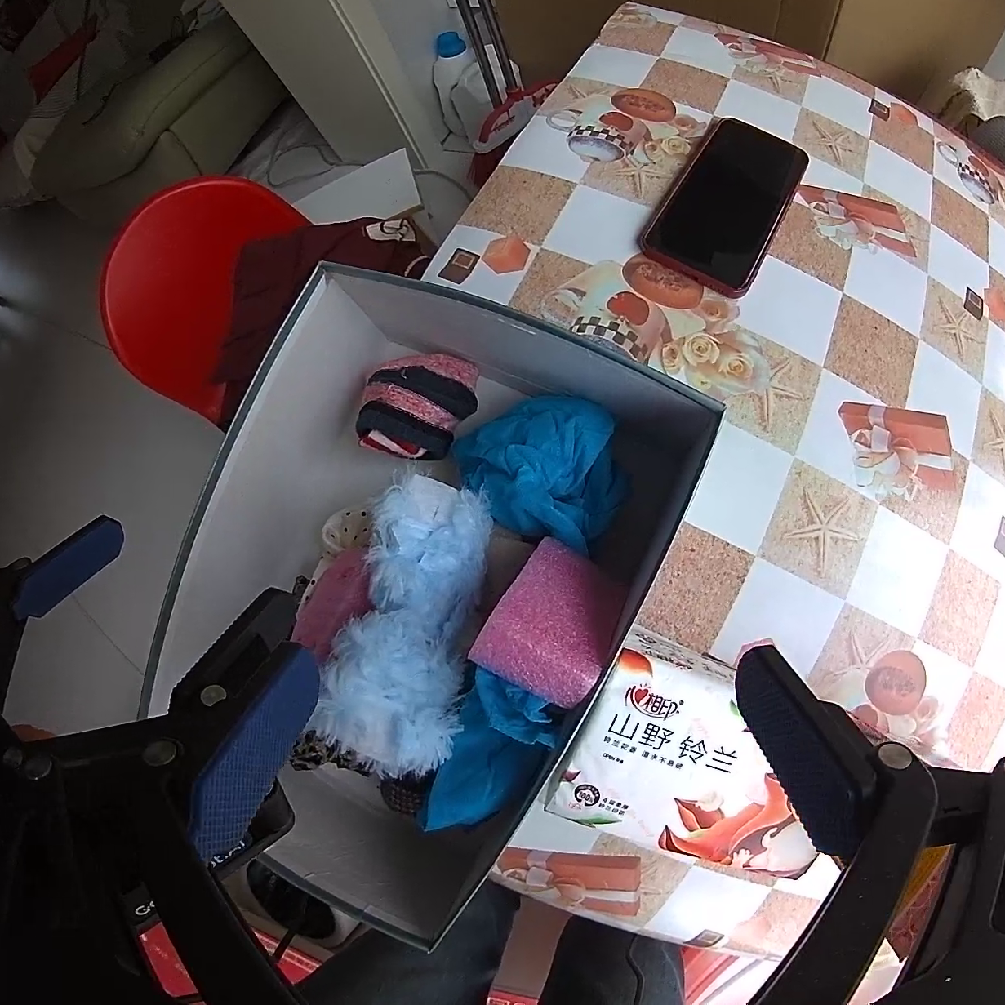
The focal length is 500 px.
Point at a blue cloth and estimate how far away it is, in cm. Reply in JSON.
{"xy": [544, 467], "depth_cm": 22.1}
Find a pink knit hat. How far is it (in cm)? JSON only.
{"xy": [418, 406], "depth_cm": 25.5}
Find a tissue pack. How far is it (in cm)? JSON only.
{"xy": [683, 769], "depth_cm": 19.6}
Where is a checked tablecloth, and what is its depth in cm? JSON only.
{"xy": [887, 353], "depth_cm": 25.8}
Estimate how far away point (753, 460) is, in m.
0.27
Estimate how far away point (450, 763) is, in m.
0.19
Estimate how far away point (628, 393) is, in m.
0.22
